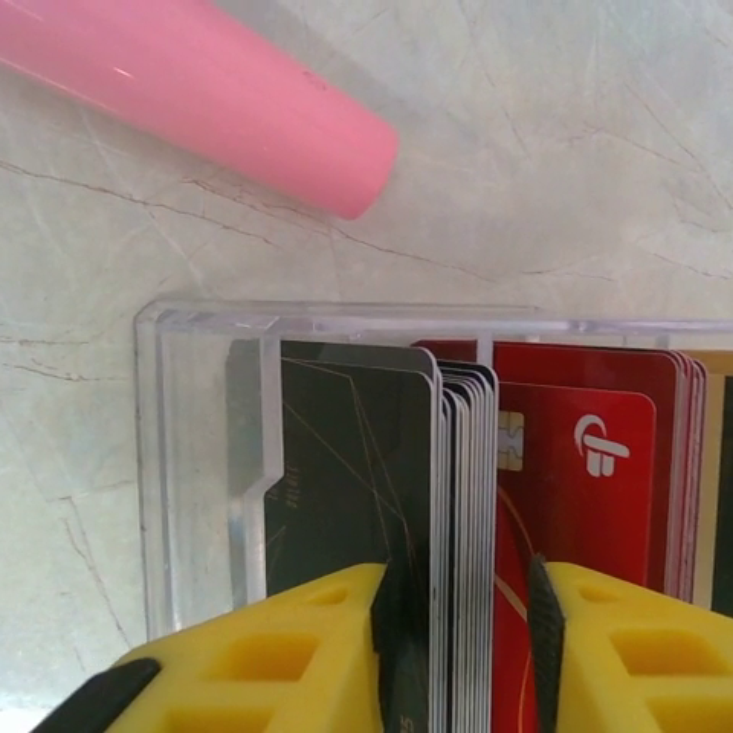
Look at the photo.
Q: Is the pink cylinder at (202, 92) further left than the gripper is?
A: Yes.
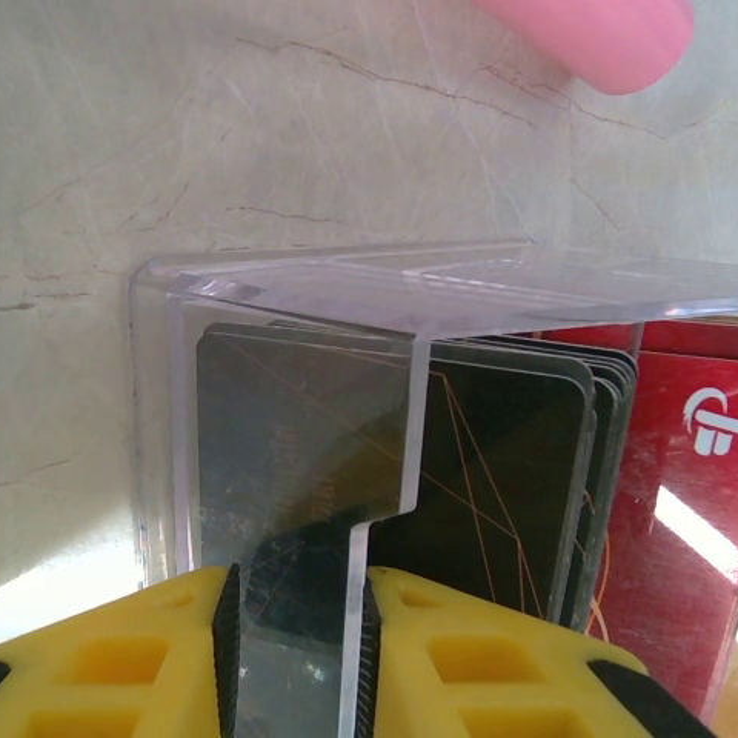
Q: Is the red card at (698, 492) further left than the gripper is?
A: No.
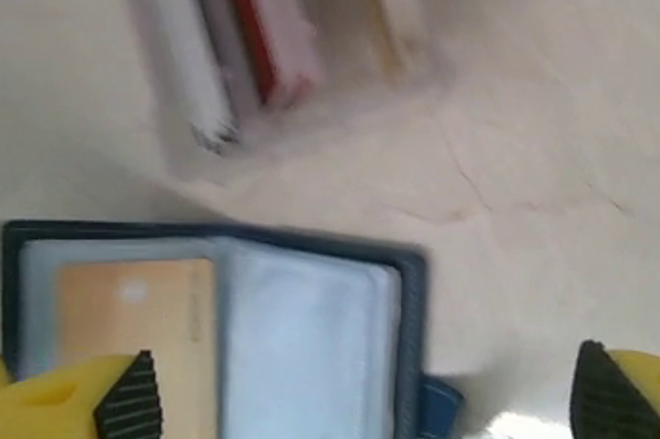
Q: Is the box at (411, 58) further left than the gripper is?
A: No.
